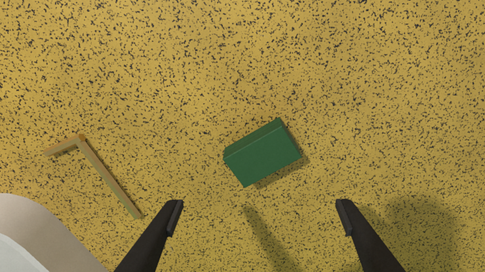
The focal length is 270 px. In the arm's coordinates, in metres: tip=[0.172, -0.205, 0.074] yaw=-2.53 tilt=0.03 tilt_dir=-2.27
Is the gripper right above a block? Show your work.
Block: at (261, 152)
Spot straight below the gripper: (257, 157)
Gap right in the picture ≈ 0.002 m
Gap up in the picture ≈ 0.003 m
Picture right, in the arm's axes = (cos(yaw), sin(yaw)) = (cos(-2.53), sin(-2.53)) = (-0.819, -0.574)
Picture up, in the arm's axes = (-sin(yaw), cos(yaw)) = (0.574, -0.819)
Move = gap right × picture right + gap up × picture up = 0.002 × (-0.819, -0.574) + 0.003 × (0.574, -0.819) = (0.000, -0.004) m
Target = tip + move = (0.172, -0.205) + (0.000, -0.004) = (0.172, -0.209) m
Distance to move = √(0.000² + (-0.004)²) = 0.004 m
Lined up (within 0.02 m)? 0.004 < 0.02, so yes
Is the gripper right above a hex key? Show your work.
Hex key: at (97, 166)
Spot straight below the gripper: (257, 157)
Gap right in the picture ≈ -0.098 m
Gap up in the picture ≈ -0.011 m
Picture right, in the arm's axes = (cos(yaw), sin(yaw)) = (cos(-2.53), sin(-2.53)) = (-0.819, -0.574)
Picture up, in the arm's axes = (-sin(yaw), cos(yaw)) = (0.574, -0.819)
Move = gap right × picture right + gap up × picture up = -0.098 × (-0.819, -0.574) + (-0.011) × (0.574, -0.819) = (0.074, 0.065) m
Target = tip + move = (0.172, -0.205) + (0.074, 0.065) = (0.246, -0.140) m
Distance to move = √(0.074² + 0.065²) = 0.098 m
Lined up (within 0.02 m)? 0.098 ≥ 0.02, so no
